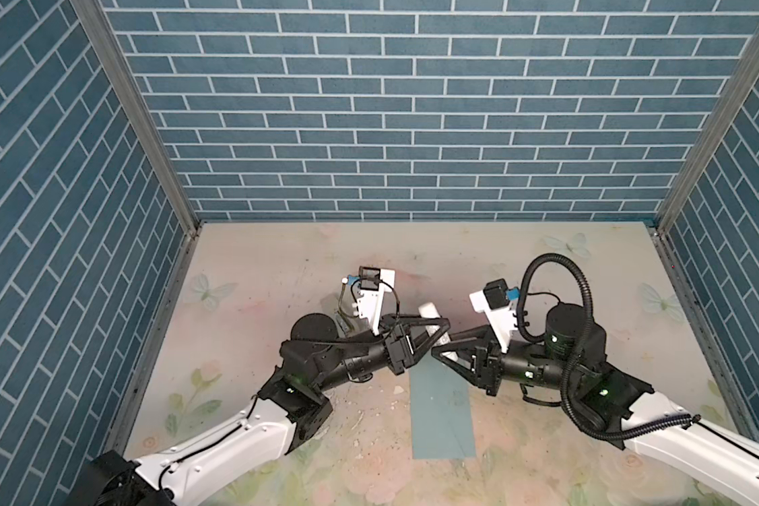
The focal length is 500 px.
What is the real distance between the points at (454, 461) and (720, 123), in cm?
88.0
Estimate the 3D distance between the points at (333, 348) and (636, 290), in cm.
79.1
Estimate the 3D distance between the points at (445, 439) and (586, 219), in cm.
71.3
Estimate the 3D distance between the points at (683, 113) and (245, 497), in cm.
113.2
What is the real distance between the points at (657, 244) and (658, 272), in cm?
10.3
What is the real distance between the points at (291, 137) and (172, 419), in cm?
62.0
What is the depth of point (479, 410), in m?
0.940
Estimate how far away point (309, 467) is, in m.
0.862
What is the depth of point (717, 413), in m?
0.930
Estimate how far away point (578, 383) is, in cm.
60.7
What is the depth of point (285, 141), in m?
1.095
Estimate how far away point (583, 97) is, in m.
1.022
